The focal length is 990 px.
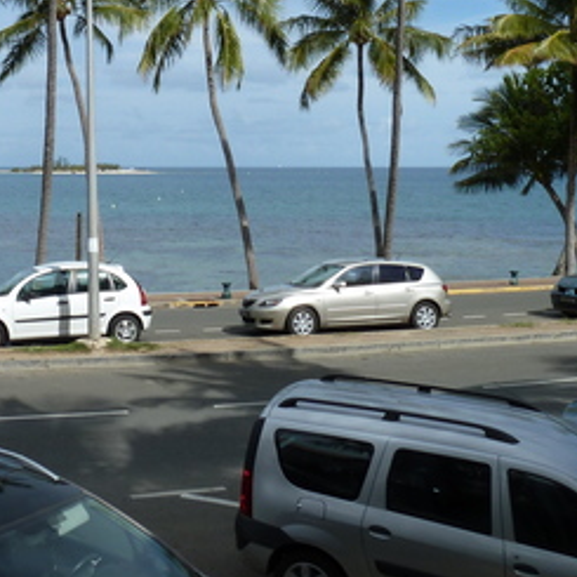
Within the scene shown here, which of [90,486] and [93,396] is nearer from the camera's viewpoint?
[90,486]

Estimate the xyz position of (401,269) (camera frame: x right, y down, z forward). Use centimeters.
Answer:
(227, -42, 2083)

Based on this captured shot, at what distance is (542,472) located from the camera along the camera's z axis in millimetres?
6540

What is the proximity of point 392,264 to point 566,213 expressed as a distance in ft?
57.4

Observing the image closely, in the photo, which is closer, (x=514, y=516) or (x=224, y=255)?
(x=514, y=516)

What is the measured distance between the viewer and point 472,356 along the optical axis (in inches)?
695

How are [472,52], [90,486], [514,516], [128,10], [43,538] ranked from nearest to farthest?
1. [43,538]
2. [514,516]
3. [90,486]
4. [128,10]
5. [472,52]

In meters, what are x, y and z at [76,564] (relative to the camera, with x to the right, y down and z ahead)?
(-1.07, 1.37, 5.10)

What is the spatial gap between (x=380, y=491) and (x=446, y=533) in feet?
1.59

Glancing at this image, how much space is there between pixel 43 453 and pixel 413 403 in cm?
494

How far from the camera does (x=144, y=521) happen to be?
28.9 ft

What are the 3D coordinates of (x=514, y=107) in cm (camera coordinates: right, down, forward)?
(913, -742, 4108)

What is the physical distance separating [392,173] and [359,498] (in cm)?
2336

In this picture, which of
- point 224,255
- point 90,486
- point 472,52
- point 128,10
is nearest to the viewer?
point 90,486

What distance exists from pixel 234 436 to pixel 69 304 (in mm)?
7300

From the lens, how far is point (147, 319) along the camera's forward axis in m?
18.4

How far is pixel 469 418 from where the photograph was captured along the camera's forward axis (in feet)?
23.5

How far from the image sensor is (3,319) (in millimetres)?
17575

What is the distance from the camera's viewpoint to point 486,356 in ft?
57.8

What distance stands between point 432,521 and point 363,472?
0.54 metres

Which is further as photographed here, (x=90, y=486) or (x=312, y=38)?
(x=312, y=38)

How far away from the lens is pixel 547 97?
40.4 metres

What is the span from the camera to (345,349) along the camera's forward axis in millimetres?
17552
